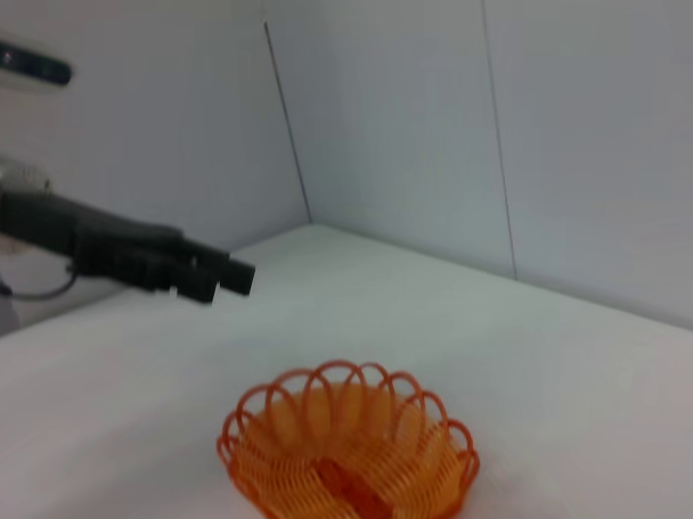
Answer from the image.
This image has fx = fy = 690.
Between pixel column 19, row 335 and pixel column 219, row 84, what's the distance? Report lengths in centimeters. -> About 38.2 cm.
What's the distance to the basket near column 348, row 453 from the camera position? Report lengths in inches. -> 17.1 in or so.
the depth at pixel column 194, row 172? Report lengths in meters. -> 0.887 m.
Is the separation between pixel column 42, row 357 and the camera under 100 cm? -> yes
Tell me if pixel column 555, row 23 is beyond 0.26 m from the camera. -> yes
